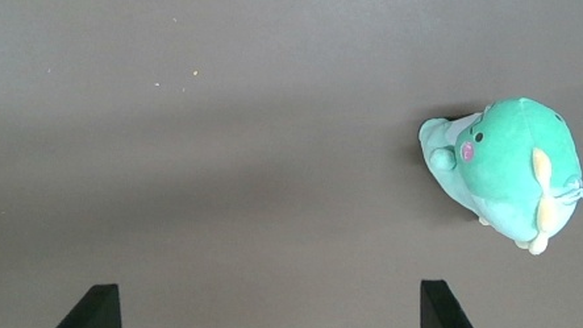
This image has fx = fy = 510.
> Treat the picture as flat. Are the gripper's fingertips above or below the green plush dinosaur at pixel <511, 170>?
Below
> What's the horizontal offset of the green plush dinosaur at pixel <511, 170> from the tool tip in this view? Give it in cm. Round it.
Right by 18 cm
